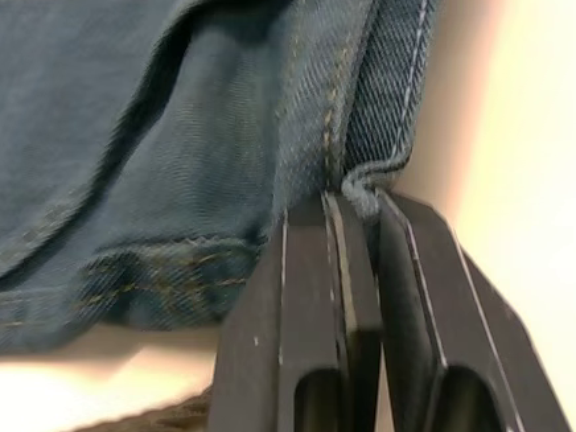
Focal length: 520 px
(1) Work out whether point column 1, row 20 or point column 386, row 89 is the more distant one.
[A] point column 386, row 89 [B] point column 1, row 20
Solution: [B]
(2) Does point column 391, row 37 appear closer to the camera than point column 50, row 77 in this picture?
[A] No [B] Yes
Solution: [B]
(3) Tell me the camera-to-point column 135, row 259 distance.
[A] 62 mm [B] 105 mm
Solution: [B]
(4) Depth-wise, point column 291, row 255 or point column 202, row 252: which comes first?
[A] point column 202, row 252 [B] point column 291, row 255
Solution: [B]
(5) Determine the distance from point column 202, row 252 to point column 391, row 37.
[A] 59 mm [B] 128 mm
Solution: [A]
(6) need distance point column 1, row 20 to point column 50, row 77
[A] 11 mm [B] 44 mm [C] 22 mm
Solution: [B]
